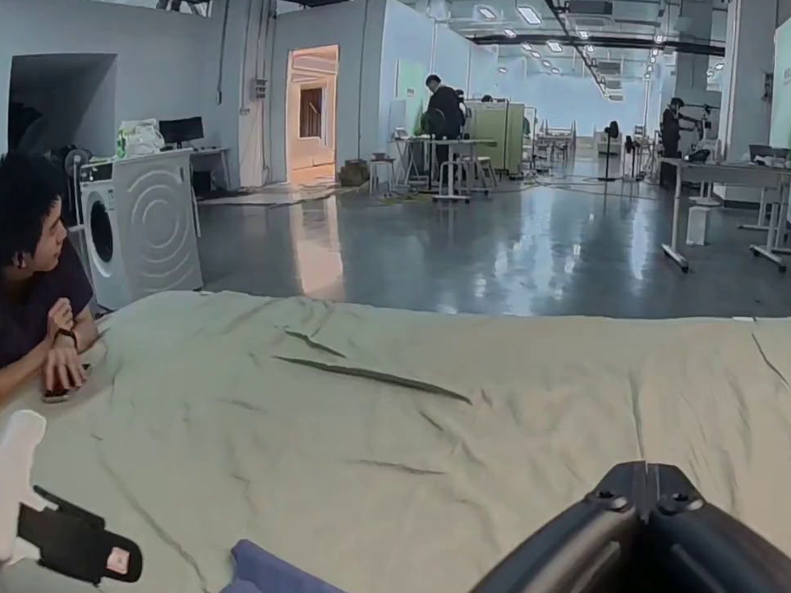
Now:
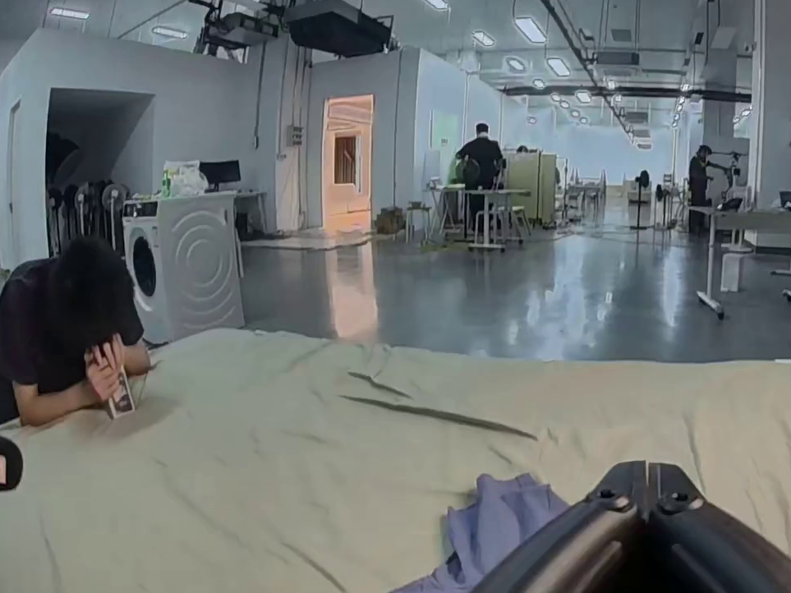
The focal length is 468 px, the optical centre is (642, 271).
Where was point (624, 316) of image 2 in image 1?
[592, 269]
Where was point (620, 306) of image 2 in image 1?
[588, 259]
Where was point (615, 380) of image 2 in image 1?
[561, 337]
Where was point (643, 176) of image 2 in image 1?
[613, 127]
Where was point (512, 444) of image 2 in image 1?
[445, 408]
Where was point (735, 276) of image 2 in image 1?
[702, 230]
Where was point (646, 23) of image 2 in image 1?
out of view
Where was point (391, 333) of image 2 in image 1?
[355, 289]
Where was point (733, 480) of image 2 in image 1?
[678, 450]
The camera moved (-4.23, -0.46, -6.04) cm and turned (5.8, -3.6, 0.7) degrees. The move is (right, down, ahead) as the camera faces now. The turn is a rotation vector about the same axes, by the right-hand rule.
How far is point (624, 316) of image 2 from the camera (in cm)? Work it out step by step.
In image 1: (592, 269)
Lens distortion: small
Without the rotation = (592, 269) rotated by (-5.8, 3.6, -0.7) degrees = (622, 317)
Parallax in x = 622 - 624 = -2 px, too small to triangulate
Estimated depth ~ 317.8 cm
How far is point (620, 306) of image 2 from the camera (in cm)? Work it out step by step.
In image 1: (588, 259)
Lens distortion: small
Without the rotation = (588, 259) rotated by (-5.8, 3.6, -0.7) degrees = (618, 307)
Parallax in x = 618 - 620 = -2 px, too small to triangulate
Estimated depth ~ 341.2 cm
